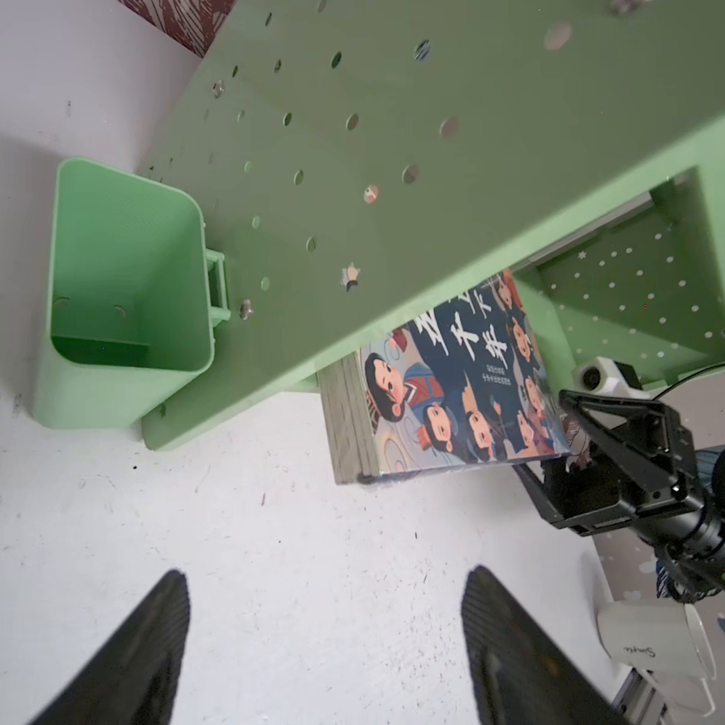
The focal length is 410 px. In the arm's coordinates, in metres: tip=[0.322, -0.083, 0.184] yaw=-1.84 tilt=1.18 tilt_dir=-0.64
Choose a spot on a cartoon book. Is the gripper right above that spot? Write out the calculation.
Cartoon book: pixel (438, 399)
Going straight down, the gripper lands at: (89, 615)
Offset right in the image ≈ 0.094 m
Offset up in the image ≈ 0.084 m
Image right, in the arm's axes = (cos(yaw), sin(yaw)) = (cos(-1.84), sin(-1.84)) = (-0.266, -0.964)
Image up, in the arm's axes = (-sin(yaw), cos(yaw)) = (0.964, -0.266)
Move = offset right × image right + offset up × image up = 0.094 × (-0.266, -0.964) + 0.084 × (0.964, -0.266) = (0.056, -0.113) m
New position = tip + move = (0.322, -0.083) + (0.056, -0.113) = (0.378, -0.196) m
Distance to move = √(0.056² + (-0.113)²) = 0.126 m
Lined up (within 0.02 m)? 0.126 ≥ 0.02, so no
